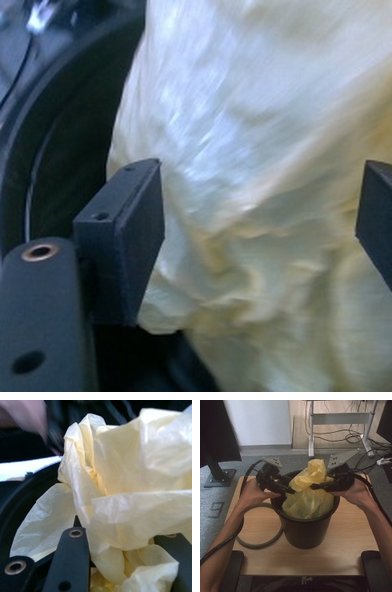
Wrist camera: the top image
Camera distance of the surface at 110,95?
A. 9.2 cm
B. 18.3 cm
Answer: B
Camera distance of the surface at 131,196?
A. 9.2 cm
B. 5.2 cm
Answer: A
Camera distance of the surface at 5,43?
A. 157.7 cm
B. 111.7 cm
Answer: A
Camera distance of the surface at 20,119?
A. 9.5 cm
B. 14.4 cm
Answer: B
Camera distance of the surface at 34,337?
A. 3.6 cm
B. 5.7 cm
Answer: B
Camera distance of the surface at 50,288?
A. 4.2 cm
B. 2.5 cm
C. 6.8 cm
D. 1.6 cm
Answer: C
